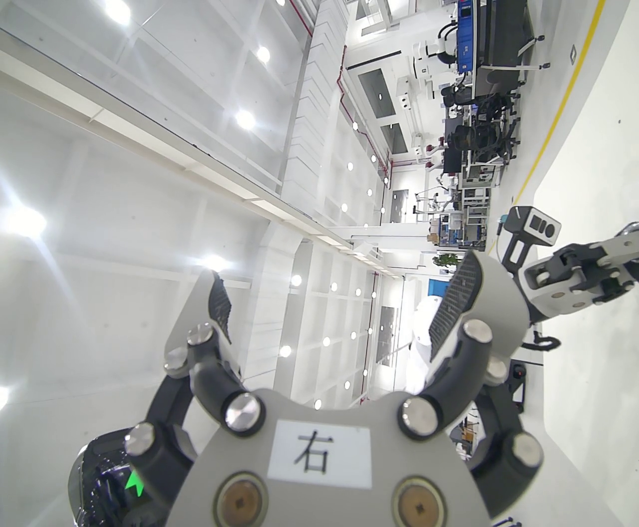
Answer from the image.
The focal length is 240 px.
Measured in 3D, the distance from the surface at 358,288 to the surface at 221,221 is 4.15 m.
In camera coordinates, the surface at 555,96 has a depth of 2.15 m.
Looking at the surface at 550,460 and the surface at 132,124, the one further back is the surface at 132,124.
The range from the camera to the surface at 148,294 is 2.82 m.
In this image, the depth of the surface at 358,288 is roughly 6.50 m.
